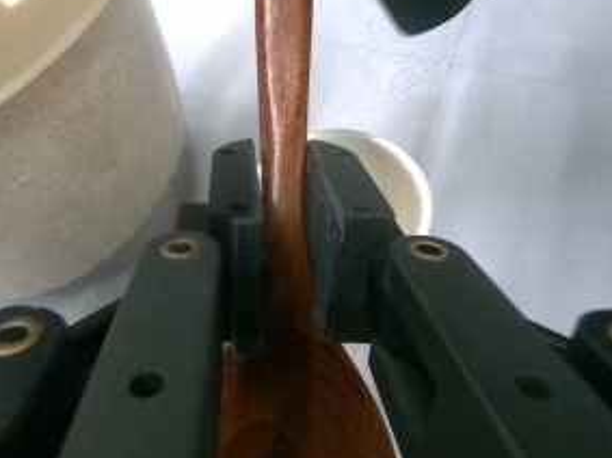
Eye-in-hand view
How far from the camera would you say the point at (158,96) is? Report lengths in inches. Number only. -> 8
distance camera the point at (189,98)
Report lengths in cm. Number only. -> 28
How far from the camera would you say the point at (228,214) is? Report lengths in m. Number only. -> 0.09
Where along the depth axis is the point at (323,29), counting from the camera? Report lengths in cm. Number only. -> 30
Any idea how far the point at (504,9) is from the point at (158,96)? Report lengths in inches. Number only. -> 9
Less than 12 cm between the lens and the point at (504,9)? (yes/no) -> No
